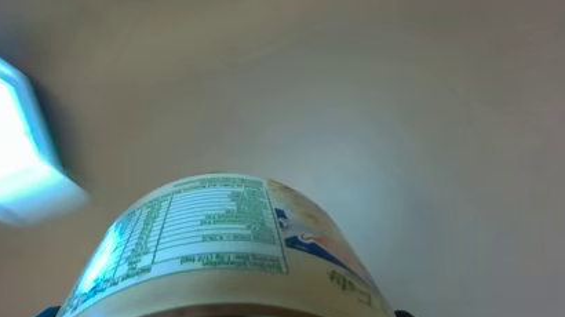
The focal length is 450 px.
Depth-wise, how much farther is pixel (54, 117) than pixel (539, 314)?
Approx. 5.9 cm.
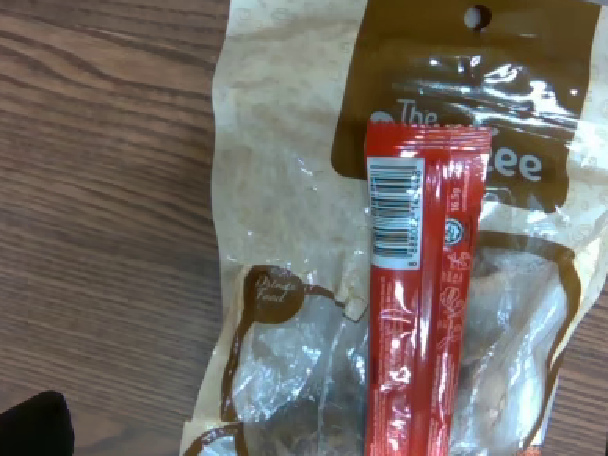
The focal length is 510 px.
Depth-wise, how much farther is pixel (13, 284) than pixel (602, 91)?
Approx. 7.1 cm.
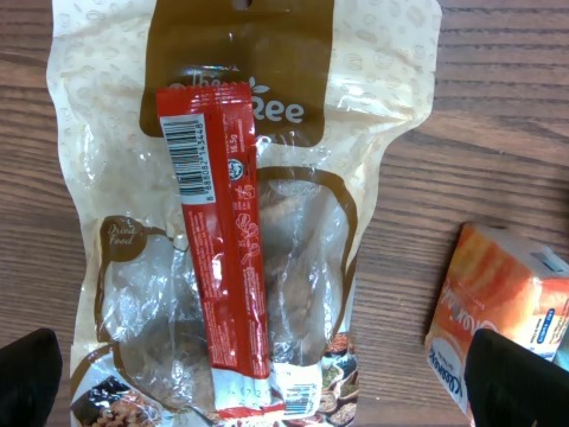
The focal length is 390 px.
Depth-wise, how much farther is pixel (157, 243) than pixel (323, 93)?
Approx. 2.4 cm.
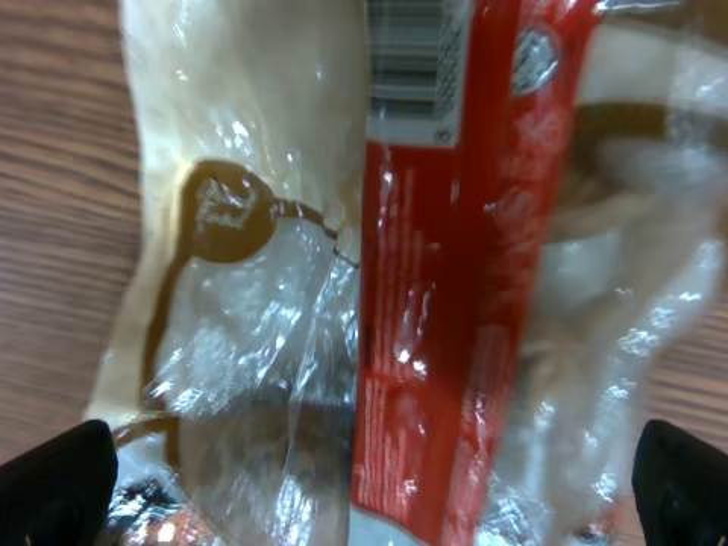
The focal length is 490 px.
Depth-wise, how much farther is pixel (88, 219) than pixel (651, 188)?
Approx. 2.8 cm.
